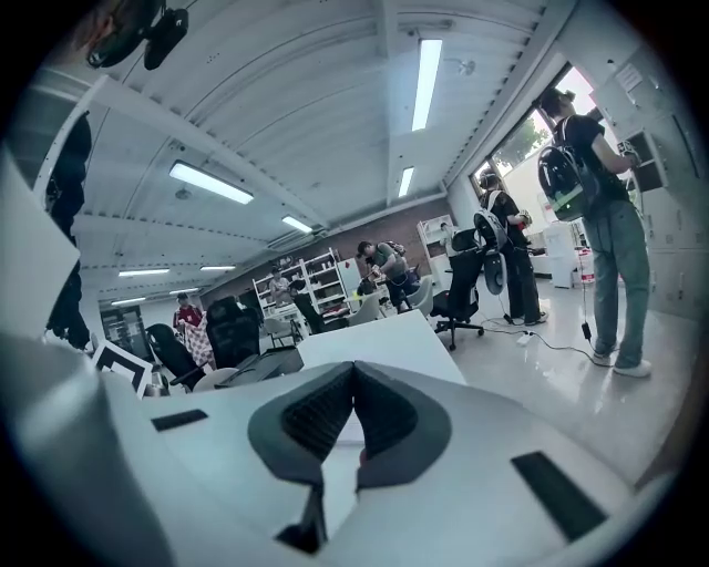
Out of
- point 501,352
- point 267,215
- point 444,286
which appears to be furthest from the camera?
point 444,286

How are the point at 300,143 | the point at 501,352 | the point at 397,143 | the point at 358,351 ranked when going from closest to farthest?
the point at 358,351 < the point at 501,352 < the point at 300,143 < the point at 397,143

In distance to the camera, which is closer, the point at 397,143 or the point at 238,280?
the point at 397,143

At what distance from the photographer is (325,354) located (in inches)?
22.25

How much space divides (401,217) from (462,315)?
3565 millimetres

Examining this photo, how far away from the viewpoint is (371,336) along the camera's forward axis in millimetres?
616

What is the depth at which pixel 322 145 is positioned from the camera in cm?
190.9

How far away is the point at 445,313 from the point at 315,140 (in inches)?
101.83

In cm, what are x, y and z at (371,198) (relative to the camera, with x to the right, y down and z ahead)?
(44.5, -213.4, 404.0)

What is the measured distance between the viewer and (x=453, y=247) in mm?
1255

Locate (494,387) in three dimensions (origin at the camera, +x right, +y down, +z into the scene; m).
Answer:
(0.939, 0.709, 0.809)

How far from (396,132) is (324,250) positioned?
128.58 inches

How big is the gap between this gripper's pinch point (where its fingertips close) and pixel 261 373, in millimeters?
396

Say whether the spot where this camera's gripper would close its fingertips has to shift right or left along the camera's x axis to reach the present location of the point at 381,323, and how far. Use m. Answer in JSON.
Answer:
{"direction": "right", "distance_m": 0.126}

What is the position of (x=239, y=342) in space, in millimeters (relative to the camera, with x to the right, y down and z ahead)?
(-812, 436, 1010)

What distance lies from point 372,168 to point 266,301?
409.4cm

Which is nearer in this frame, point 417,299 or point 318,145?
point 417,299

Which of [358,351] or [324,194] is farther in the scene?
[324,194]

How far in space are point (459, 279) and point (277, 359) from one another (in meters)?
1.419

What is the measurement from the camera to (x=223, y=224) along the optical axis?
2789mm

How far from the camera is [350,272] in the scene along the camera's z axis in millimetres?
4386

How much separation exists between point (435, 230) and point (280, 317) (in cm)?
424.9

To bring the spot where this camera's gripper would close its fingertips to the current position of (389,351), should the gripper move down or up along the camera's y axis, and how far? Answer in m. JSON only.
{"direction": "down", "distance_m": 0.151}

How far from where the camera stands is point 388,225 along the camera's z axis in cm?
431.9

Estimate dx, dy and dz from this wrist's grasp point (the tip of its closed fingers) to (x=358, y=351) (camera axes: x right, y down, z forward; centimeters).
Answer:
(2.0, 17.6, 41.3)

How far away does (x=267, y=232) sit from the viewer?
3.920m

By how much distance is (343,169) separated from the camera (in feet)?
8.559
